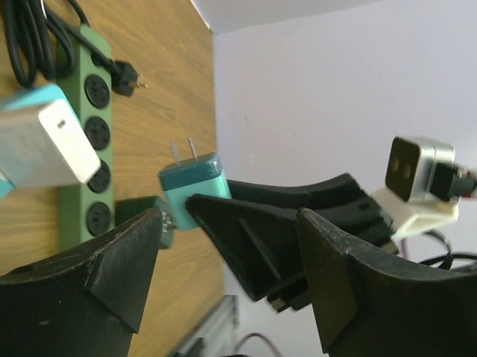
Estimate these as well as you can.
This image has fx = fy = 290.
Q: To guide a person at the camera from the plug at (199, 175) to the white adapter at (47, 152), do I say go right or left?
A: left
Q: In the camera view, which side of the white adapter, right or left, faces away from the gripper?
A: left
